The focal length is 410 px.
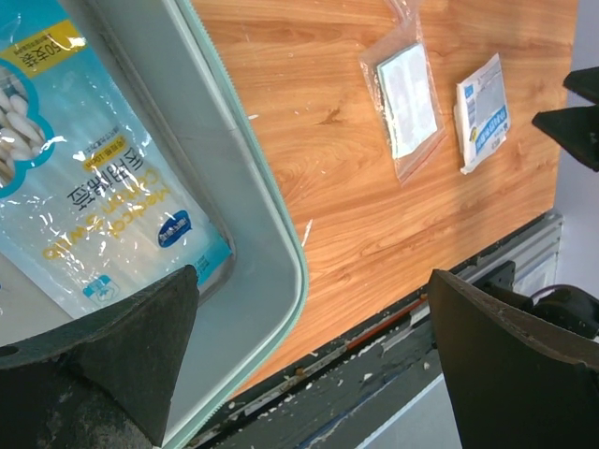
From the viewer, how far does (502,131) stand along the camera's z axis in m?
0.479

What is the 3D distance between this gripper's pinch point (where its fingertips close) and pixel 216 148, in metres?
0.093

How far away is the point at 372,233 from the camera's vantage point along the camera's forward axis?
0.387 meters

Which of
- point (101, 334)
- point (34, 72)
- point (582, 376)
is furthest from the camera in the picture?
point (34, 72)

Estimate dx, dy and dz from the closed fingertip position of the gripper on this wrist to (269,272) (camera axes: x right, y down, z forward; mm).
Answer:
(-23, 10, 99)

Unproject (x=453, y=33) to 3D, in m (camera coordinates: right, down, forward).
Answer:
(0.156, -0.194, 0.402)

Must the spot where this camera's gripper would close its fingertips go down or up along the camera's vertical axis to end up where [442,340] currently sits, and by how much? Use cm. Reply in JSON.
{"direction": "down", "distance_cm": 1.9}

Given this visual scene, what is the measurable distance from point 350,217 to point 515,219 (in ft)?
1.181

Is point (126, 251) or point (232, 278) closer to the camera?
point (126, 251)

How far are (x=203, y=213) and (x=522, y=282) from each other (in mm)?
604

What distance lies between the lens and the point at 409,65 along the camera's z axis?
14.21 inches

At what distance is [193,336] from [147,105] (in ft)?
0.448

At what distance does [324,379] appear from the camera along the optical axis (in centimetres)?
38.8

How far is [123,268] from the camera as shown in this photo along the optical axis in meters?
0.224

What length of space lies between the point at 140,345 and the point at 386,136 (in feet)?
1.029

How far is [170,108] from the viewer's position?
0.709ft

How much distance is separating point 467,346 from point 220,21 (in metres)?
0.235

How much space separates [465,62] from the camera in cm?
42.7

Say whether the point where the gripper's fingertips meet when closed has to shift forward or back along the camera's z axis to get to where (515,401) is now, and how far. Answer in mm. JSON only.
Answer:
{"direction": "back", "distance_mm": 66}

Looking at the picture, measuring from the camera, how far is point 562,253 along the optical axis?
2.453 ft

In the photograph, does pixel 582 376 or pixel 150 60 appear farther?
pixel 150 60

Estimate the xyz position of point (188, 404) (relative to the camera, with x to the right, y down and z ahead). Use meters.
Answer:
(-0.056, 0.091, 0.205)

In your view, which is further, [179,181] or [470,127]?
[470,127]

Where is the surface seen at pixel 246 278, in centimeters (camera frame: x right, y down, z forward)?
(-3.4, 3.5, 26.6)

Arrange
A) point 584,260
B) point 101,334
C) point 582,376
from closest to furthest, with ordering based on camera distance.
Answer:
1. point 582,376
2. point 101,334
3. point 584,260

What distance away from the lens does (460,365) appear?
0.374ft

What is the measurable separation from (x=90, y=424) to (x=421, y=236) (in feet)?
1.325
